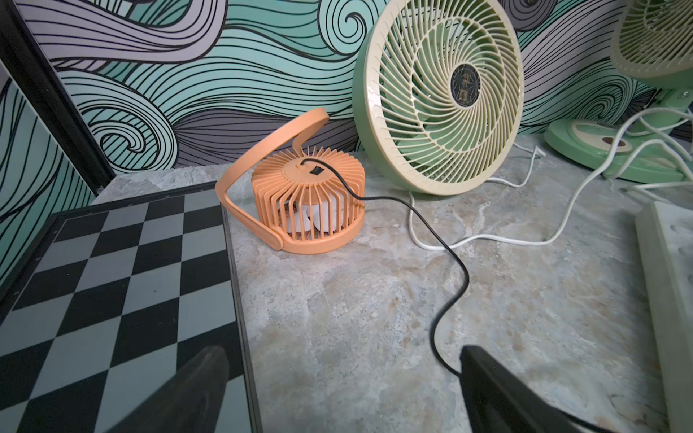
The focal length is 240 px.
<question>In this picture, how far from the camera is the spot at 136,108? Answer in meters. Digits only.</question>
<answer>0.369</answer>
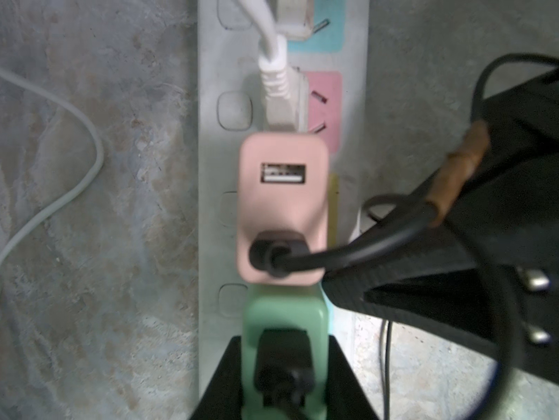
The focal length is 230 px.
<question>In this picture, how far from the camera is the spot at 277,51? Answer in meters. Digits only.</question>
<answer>0.074</answer>
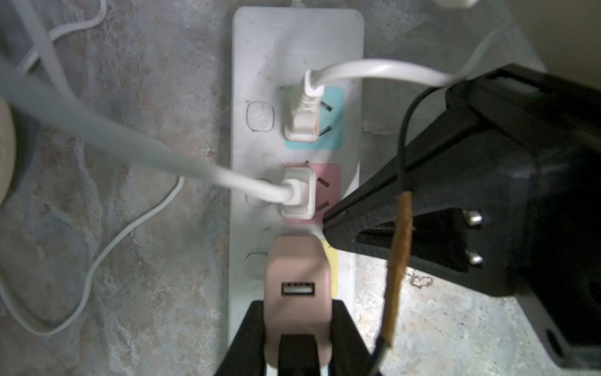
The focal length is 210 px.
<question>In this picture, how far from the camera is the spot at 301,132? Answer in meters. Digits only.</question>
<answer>0.117</answer>
